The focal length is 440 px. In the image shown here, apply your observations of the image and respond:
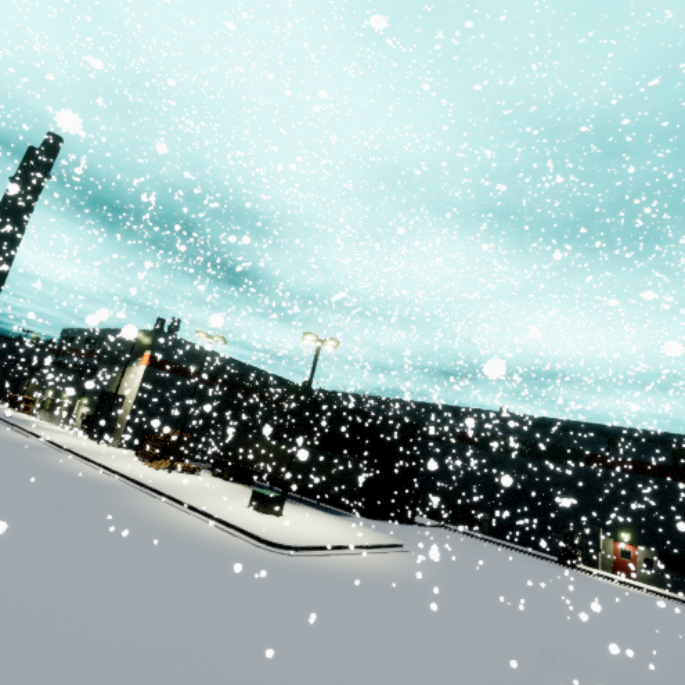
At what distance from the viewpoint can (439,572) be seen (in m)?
21.2

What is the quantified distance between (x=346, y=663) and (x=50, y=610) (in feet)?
19.9

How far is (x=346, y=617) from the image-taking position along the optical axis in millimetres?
12324

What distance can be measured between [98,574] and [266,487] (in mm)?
27986

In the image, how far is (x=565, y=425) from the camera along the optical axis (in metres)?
38.7

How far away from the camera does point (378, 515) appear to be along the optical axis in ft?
114

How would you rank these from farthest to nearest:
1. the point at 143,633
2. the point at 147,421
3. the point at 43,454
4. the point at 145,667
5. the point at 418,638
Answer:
the point at 147,421 → the point at 43,454 → the point at 418,638 → the point at 143,633 → the point at 145,667

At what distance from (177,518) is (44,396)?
1705 inches

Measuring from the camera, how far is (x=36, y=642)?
24.7 feet

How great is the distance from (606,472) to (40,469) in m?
38.9

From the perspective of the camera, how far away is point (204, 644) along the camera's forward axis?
29.3ft

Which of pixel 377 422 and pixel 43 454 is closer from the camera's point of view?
pixel 43 454

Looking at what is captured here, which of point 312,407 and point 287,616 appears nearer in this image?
point 287,616

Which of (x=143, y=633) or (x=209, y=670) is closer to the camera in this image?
(x=209, y=670)

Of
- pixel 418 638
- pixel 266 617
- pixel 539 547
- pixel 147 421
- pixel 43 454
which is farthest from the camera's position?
pixel 147 421

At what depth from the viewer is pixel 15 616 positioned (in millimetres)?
8182

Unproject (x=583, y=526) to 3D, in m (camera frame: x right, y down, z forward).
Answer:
(18.87, 14.49, 35.98)

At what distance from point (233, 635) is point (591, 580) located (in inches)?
1158

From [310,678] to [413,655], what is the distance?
11.3ft

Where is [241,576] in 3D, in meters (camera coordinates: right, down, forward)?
(-3.06, 7.06, 13.56)

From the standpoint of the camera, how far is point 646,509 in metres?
34.0

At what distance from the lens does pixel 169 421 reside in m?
42.2

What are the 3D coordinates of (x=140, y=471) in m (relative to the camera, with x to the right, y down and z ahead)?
(-12.82, 8.18, 28.03)
